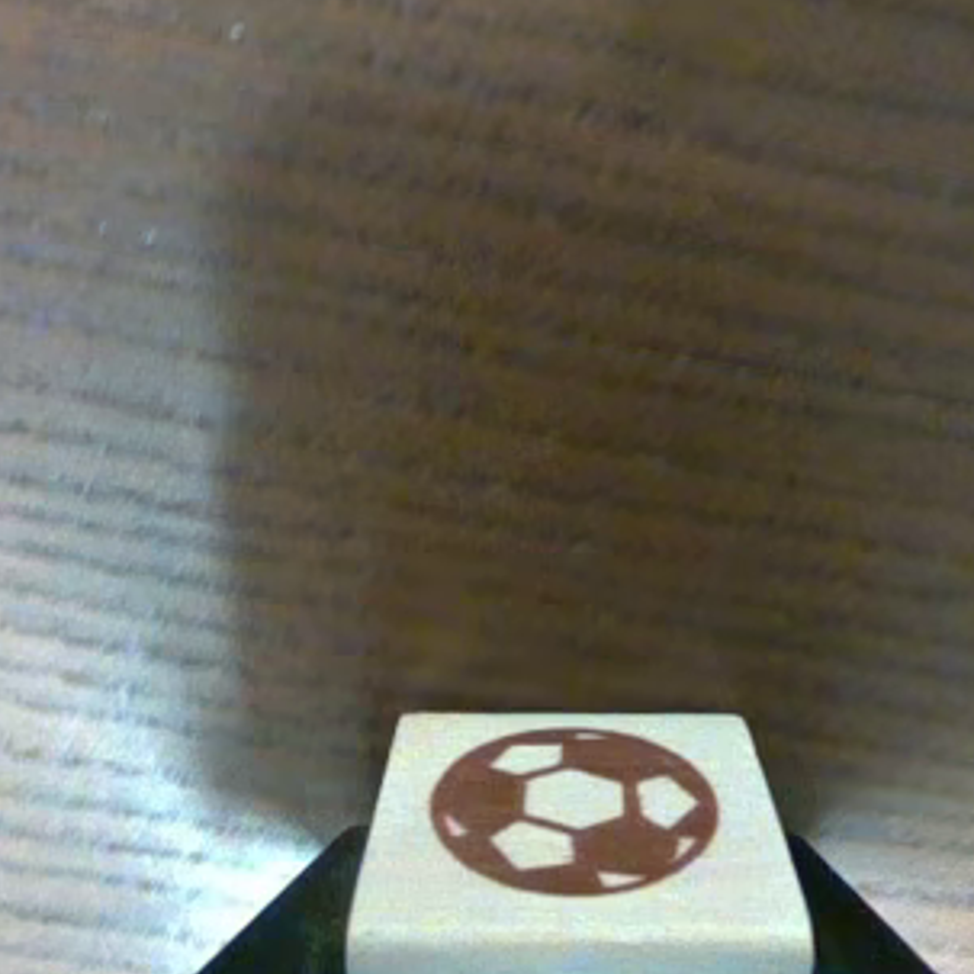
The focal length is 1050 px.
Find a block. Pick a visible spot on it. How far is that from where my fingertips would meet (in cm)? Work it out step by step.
Where the fingertips would meet: at (561, 885), depth ≈ 9.5 cm
Block: at (580, 930), depth ≈ 6.9 cm
Forward = object depth − fingertip depth = 6.9 − 9.5 = -2.6 cm
Right of the fingertips ≈ 0.2 cm
Down from the fingertips ≈ -0.6 cm
Distance = √(forward² + right² + down²) = √((-2.6)² + 0.2² + (-0.6)²) = 2.7 cm
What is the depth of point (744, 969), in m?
0.070
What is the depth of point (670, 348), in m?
0.083
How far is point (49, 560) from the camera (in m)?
0.087
